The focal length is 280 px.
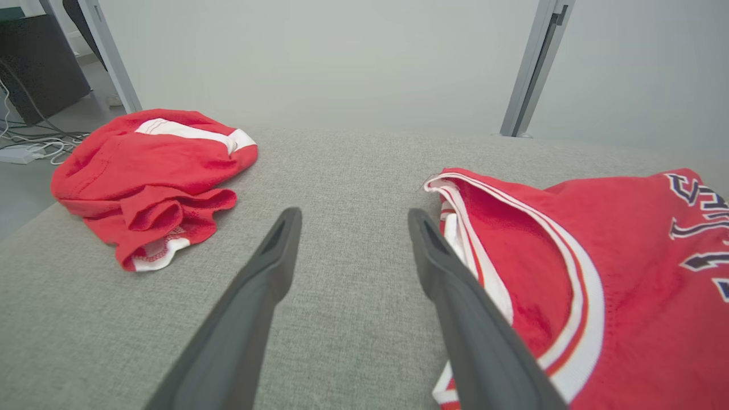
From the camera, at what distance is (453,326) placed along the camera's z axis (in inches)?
2.65

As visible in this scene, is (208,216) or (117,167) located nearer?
(208,216)

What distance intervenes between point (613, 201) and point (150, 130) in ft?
1.39

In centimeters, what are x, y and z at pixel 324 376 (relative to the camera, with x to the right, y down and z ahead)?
(-2.1, 9.2, 14.1)

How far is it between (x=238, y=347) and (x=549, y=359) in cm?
12.9

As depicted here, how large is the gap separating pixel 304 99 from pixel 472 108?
39.4cm

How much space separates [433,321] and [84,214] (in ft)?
0.97

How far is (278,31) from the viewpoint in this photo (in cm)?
59.3

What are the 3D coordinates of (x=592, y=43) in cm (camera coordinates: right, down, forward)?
(44.5, -30.2, 52.8)

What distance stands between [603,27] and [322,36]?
0.55 meters

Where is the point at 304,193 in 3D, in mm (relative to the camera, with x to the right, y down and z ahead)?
(-56, -2, 256)

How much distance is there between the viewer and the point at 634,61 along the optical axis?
53.1 cm

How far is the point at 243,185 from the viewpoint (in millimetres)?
271

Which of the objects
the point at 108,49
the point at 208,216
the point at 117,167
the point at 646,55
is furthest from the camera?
the point at 108,49

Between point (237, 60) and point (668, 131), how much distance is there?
3.263 feet

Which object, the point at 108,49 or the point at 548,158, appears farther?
the point at 108,49

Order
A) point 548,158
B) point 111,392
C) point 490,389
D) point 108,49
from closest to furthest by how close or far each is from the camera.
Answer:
point 490,389
point 111,392
point 548,158
point 108,49

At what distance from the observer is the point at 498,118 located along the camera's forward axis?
63.2 centimetres

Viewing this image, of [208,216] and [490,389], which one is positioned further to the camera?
[208,216]

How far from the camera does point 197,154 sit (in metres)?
0.27

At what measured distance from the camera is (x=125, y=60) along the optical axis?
693 mm

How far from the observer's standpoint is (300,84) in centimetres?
65.6

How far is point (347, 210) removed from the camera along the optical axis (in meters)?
0.23
